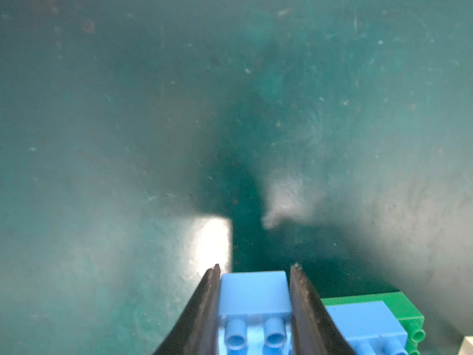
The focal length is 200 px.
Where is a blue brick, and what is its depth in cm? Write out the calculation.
Position in the image: (254, 312)
Edges: (218, 313), (291, 313)
Size in the image = 291 - 218 = 73 px
Actual size ≈ 2.9 cm
Depth = focal length * actual size / size in the image = 200 * 2.9 / 73 = 7.9 cm
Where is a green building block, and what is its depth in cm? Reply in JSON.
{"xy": [407, 314], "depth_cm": 12.6}
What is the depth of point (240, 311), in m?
0.080
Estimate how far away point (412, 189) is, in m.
0.130
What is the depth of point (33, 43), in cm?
9.1
